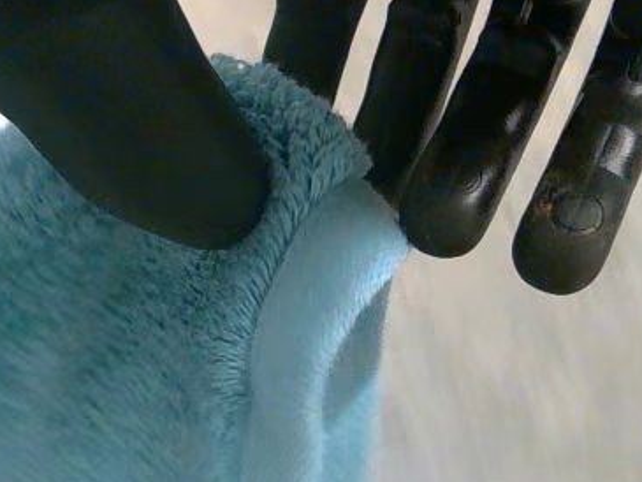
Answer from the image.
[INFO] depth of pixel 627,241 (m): 0.578
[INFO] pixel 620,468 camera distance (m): 0.641
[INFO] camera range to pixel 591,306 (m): 0.598
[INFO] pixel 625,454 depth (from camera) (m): 0.636
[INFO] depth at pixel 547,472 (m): 0.651
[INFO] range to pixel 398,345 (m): 0.632
